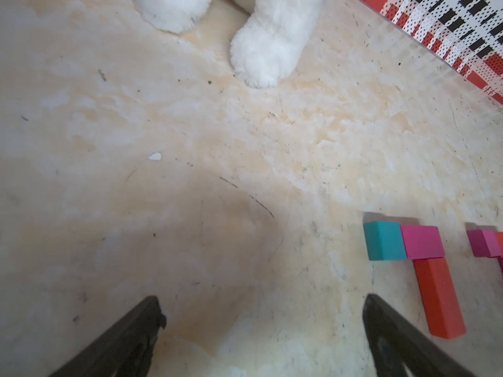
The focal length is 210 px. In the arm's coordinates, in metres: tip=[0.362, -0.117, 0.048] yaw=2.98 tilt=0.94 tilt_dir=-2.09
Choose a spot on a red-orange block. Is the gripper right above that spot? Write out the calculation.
Red-orange block: pixel (438, 293)
Where the gripper would land: (233, 299)
Error right in the image: about 0.183 m
Error up in the image: about -0.002 m
Image right, in the arm's axes = (cos(yaw), sin(yaw)) = (cos(2.98), sin(2.98)) = (-0.987, 0.161)
Image up, in the arm's axes = (-sin(yaw), cos(yaw)) = (-0.161, -0.987)
Move = error right * image right + error up * image up = 0.183 * (-0.987, 0.161) + (-0.002) * (-0.161, -0.987) = (-0.180, 0.031) m
Goal = tip + move = (0.362, -0.117) + (-0.180, 0.031) = (0.182, -0.086) m
Distance to move = sqrt((-0.180)^2 + 0.031^2) = 0.183 m
Lined up (within 0.02 m)? 0.183 >= 0.02, so no
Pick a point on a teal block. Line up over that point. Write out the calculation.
Teal block: pixel (386, 248)
Where the gripper would land: (233, 299)
Error right in the image: about 0.123 m
Error up in the image: about 0.032 m
Image right, in the arm's axes = (cos(yaw), sin(yaw)) = (cos(2.98), sin(2.98)) = (-0.987, 0.161)
Image up, in the arm's axes = (-sin(yaw), cos(yaw)) = (-0.161, -0.987)
Move = error right * image right + error up * image up = 0.123 * (-0.987, 0.161) + 0.032 * (-0.161, -0.987) = (-0.127, -0.012) m
Goal = tip + move = (0.362, -0.117) + (-0.127, -0.012) = (0.235, -0.129) m
Distance to move = sqrt((-0.127)^2 + (-0.012)^2) = 0.128 m
Already lined up (within 0.02 m)? 0.128 >= 0.02, so no
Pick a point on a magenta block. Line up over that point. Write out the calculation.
Magenta block: pixel (421, 237)
Where the gripper would land: (233, 299)
Error right in the image: about 0.175 m
Error up in the image: about 0.044 m
Image right, in the arm's axes = (cos(yaw), sin(yaw)) = (cos(2.98), sin(2.98)) = (-0.987, 0.161)
Image up, in the arm's axes = (-sin(yaw), cos(yaw)) = (-0.161, -0.987)
Move = error right * image right + error up * image up = 0.175 * (-0.987, 0.161) + 0.044 * (-0.161, -0.987) = (-0.180, -0.015) m
Goal = tip + move = (0.362, -0.117) + (-0.180, -0.015) = (0.182, -0.132) m
Distance to move = sqrt((-0.180)^2 + (-0.015)^2) = 0.181 m
Already lined up (within 0.02 m)? 0.181 >= 0.02, so no
